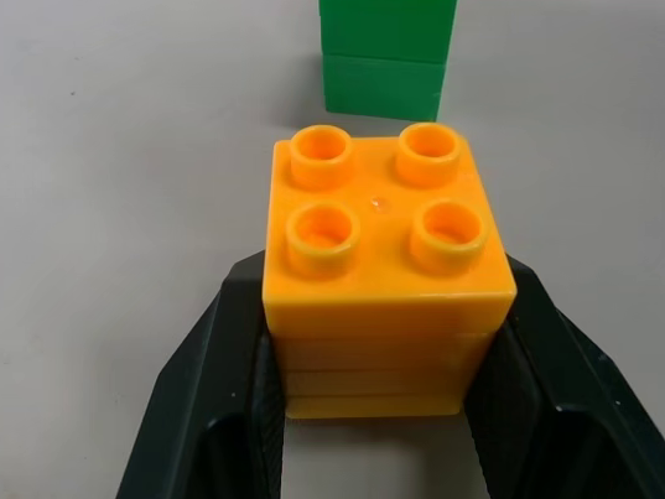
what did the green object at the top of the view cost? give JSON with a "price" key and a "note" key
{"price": null, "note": "can't tell the price from a photo"}

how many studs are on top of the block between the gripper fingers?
There are four studs on top of it.

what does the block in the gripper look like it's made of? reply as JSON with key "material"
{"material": "plastic"}

Let me know whether point x=315, y=381 is farther from the camera than 40 millimeters. (yes/no)
yes

Looking at this photo, is the green cube at pixel x=391, y=31 or the yellow-orange cube at pixel x=383, y=259 farther from where the picture was taken?
green cube

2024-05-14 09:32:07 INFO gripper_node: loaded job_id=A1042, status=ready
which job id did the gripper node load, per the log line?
The job id is A1042.

